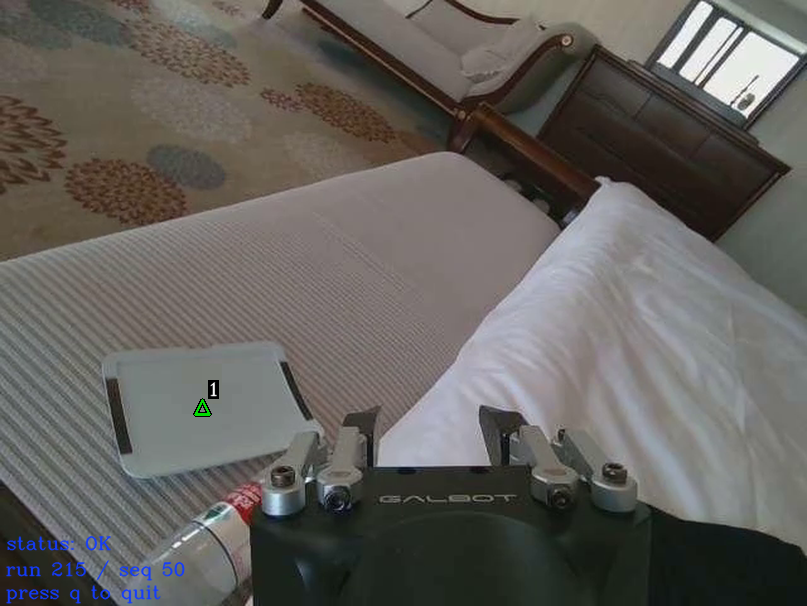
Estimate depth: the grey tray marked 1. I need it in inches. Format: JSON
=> {"result_in": 19.6}
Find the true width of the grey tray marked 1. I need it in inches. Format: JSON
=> {"result_in": 7.4}
